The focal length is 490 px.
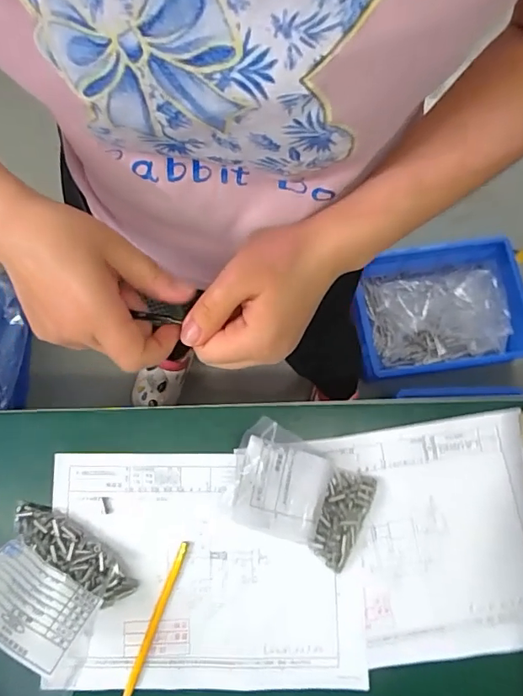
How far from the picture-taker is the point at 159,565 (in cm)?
44.7

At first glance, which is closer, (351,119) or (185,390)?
(351,119)

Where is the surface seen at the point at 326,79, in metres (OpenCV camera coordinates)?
(0.024, -0.105, 0.203)

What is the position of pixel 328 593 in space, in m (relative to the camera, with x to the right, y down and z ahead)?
(0.060, 0.232, 0.461)

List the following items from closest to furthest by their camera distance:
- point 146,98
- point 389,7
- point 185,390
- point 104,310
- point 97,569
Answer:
point 389,7
point 146,98
point 104,310
point 97,569
point 185,390

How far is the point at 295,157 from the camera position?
0.849 feet

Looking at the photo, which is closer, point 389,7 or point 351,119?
point 389,7

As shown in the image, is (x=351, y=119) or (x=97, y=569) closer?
(x=351, y=119)

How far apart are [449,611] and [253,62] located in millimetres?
483

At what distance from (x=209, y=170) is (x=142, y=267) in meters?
0.078

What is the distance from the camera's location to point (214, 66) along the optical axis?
202 mm

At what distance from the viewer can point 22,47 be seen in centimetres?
20.0

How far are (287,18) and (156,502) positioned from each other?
40.2 cm

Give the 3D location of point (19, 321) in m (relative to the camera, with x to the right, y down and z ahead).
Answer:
(-0.423, -0.044, 0.817)

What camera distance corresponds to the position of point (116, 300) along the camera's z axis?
26.8 centimetres

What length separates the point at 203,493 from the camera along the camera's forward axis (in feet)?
1.539

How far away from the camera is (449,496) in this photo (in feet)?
1.621

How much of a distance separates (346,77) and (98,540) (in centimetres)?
42.0

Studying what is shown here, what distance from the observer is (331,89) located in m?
0.207

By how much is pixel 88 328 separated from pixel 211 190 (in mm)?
126

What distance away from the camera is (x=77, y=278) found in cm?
26.1

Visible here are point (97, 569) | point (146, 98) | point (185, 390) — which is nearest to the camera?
point (146, 98)

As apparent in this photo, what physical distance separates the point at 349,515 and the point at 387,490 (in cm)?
4.9
